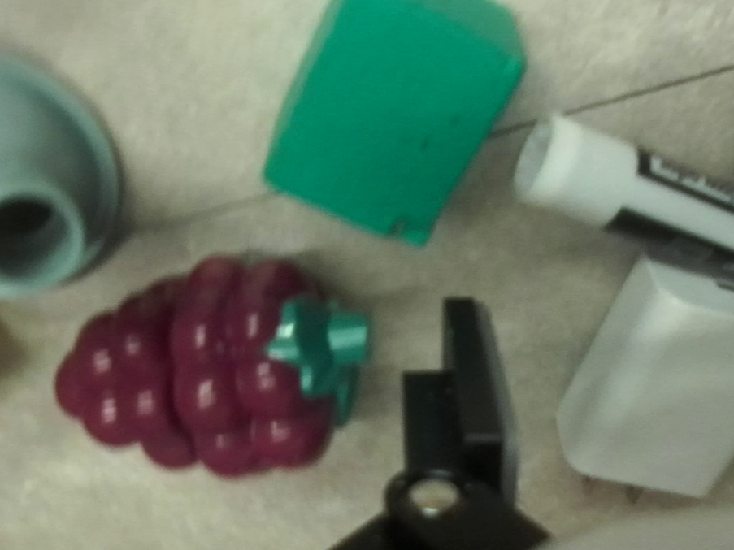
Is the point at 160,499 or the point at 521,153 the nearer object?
the point at 521,153

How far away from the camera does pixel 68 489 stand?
0.246 m

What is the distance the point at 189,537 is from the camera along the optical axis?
0.256 meters

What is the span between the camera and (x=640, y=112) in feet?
0.594

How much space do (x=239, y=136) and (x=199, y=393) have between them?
5.5cm

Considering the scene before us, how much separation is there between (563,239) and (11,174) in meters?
0.115

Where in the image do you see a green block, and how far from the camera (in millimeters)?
[396, 91], 146 millimeters

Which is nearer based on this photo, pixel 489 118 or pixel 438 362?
pixel 489 118

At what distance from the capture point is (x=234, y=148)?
0.188m

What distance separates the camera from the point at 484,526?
10.3 cm

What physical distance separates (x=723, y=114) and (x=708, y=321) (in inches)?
1.69

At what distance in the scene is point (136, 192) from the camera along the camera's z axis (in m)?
0.195

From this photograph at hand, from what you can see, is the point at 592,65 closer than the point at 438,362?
Yes

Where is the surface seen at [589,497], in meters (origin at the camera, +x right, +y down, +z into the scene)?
(0.064, 0.063, 0.244)

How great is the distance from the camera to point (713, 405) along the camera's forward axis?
0.628 feet

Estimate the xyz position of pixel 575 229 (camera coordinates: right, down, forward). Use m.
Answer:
(0.047, -0.010, 0.197)

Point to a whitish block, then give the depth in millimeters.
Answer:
(679, 387), 189 millimeters

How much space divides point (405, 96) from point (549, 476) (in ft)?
0.440

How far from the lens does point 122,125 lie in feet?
0.612
